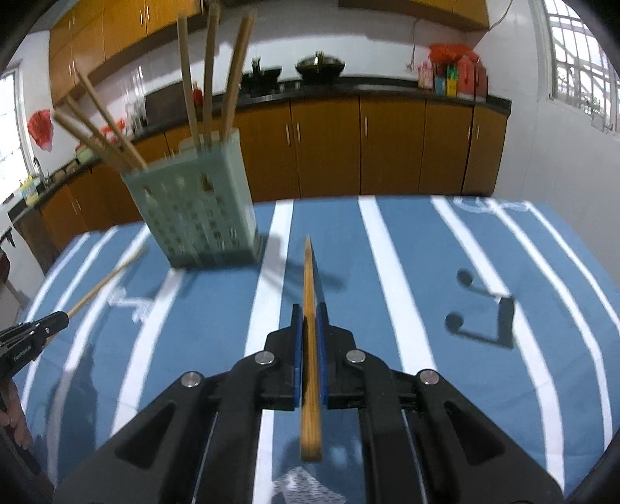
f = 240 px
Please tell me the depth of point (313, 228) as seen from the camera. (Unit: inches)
Somewhere near 12.9 in.
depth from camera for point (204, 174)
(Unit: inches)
About 7.9 in.
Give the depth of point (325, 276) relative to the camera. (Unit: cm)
Depth: 25.7 cm.
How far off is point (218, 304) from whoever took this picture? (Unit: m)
It's 0.237 m away.
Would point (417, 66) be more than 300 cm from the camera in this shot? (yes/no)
No
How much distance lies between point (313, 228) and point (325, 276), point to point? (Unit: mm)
Around 93 mm, point to point.
